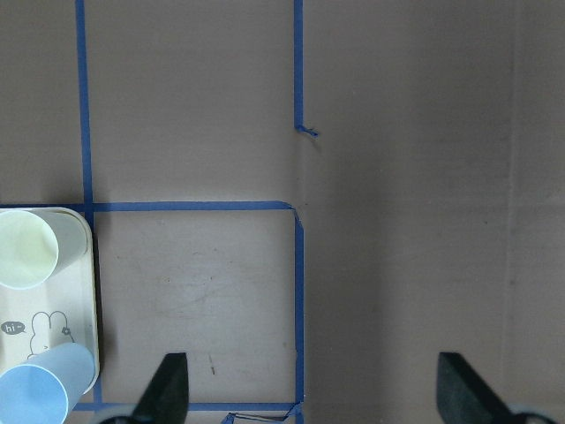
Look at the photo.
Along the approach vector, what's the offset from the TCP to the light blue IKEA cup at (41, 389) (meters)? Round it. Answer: Around 0.28 meters
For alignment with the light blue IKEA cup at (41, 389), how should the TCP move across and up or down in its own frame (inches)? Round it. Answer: Left 11 inches, down 7 inches
